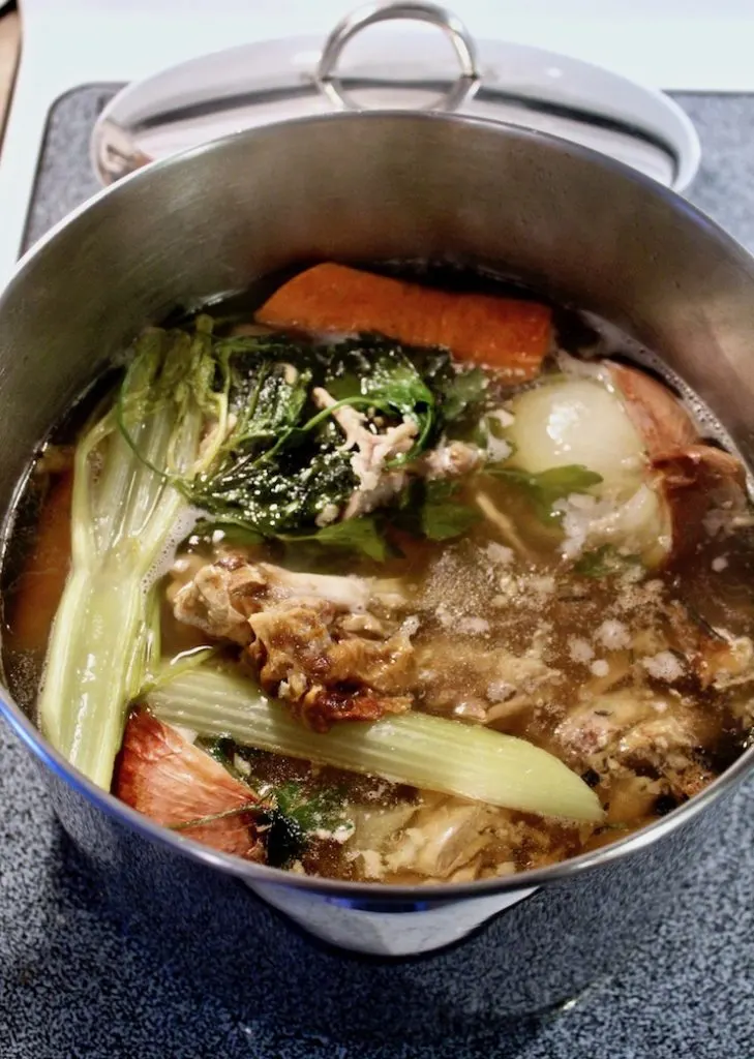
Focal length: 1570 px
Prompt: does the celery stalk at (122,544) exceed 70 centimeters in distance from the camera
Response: no

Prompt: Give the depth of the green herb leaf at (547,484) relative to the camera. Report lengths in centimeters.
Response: 51.5 centimeters

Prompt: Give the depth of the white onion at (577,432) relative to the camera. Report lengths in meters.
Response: 0.522 meters

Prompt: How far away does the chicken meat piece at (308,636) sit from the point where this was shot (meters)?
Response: 0.456 meters

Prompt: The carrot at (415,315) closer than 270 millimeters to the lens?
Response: no

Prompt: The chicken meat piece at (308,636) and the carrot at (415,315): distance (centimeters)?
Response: 14.7 centimeters

